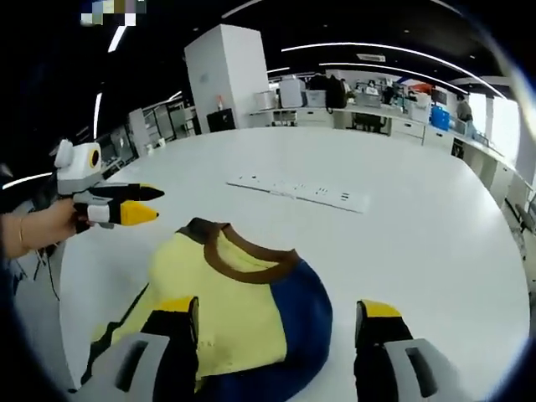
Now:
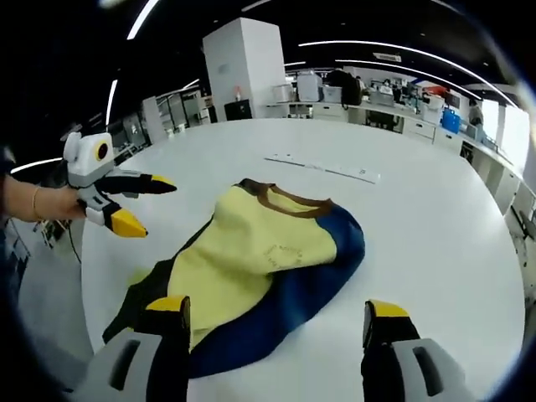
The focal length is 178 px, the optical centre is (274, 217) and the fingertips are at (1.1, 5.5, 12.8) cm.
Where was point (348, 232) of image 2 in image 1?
[310, 314]
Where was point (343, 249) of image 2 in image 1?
[298, 347]
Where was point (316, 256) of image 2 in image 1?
[255, 358]
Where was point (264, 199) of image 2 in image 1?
[211, 250]
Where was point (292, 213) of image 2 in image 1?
[240, 276]
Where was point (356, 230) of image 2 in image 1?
[322, 312]
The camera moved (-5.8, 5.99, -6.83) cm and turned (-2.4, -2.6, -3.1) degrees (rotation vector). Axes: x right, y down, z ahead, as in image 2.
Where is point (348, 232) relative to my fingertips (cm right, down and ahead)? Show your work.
Match in image 1: (310, 314)
Lens distortion: too large to triangulate
Depth by eye ≈ 19.9 cm
Right of the camera ≈ 8.9 cm
Down from the camera ≈ 1.8 cm
Offset = (right, down, depth) - fingertips = (8.9, 1.8, 19.9) - (1.1, 5.5, 12.8) = (7.8, -3.7, 7.1) cm
If I closed now, would that point be between the fingertips? no
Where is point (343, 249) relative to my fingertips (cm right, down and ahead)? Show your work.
Match in image 1: (298, 347)
Lens distortion: too large to triangulate
Depth by eye ≈ 18.0 cm
Right of the camera ≈ 7.5 cm
Down from the camera ≈ 3.5 cm
Offset = (right, down, depth) - fingertips = (7.5, 3.5, 18.0) - (1.1, 5.5, 12.8) = (6.4, -2.0, 5.2) cm
If I closed now, would that point be between the fingertips? no
